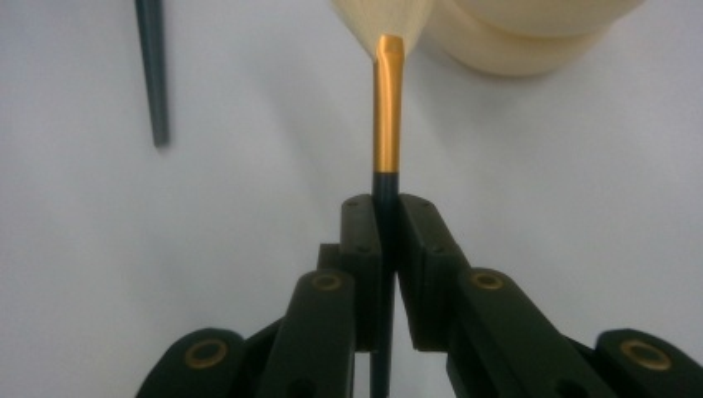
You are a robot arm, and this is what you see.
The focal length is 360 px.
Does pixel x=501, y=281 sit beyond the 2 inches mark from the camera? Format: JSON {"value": true}
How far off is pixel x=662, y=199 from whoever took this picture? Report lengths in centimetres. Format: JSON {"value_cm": 17.6}
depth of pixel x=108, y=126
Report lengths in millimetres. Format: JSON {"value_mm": 184}
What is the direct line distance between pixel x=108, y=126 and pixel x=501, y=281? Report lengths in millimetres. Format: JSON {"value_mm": 199}
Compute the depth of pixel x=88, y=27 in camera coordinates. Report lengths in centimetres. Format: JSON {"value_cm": 19.1}
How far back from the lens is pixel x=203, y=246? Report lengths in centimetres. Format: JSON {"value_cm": 17.5}
